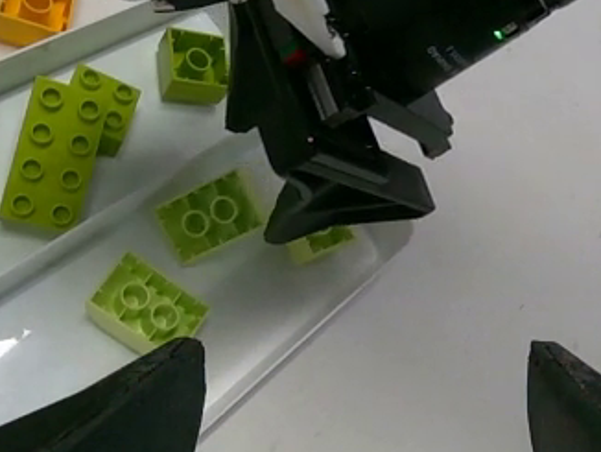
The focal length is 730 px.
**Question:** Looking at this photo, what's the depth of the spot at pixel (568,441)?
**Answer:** 0.106 m

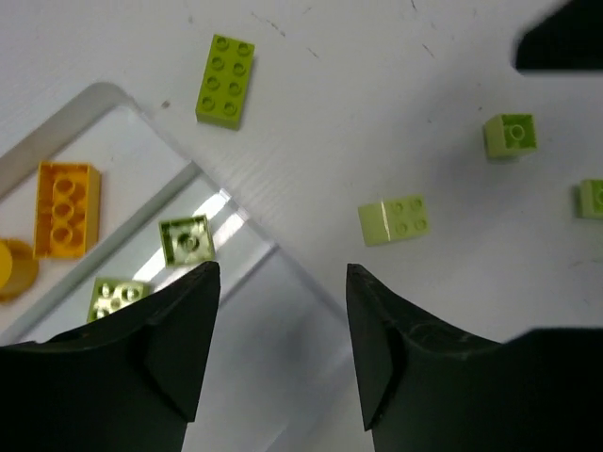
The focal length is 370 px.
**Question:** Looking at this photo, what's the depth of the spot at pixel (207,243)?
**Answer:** 0.255 m

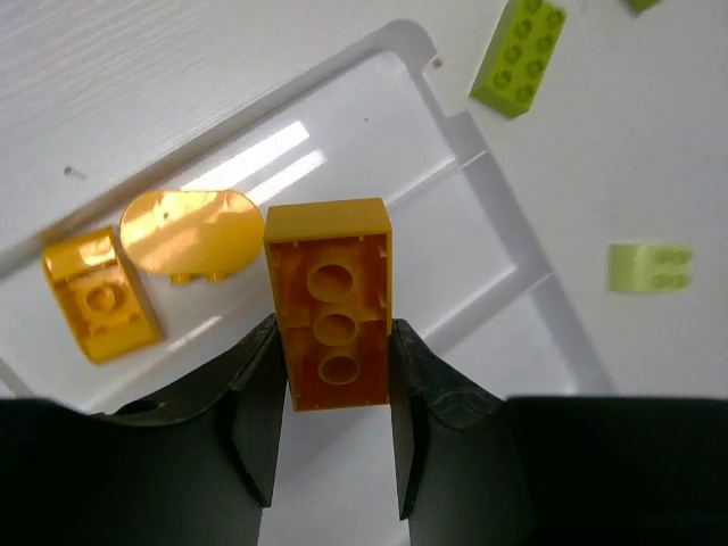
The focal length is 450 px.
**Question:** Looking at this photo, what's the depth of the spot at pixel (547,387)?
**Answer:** 0.298 m

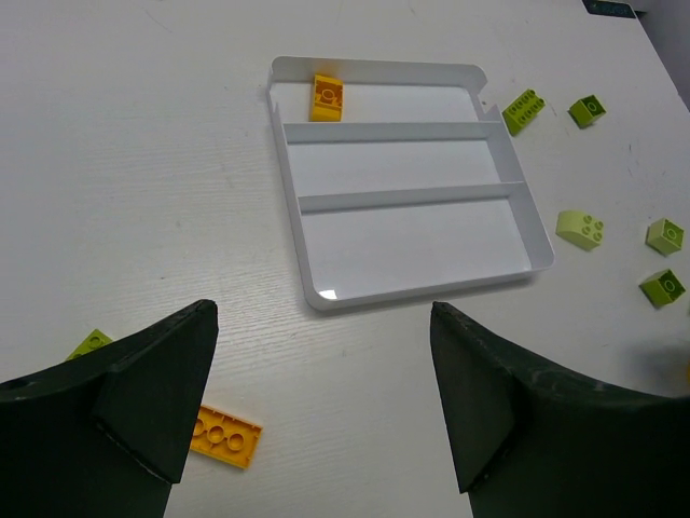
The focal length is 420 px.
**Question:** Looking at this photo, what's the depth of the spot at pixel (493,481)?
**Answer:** 0.089 m

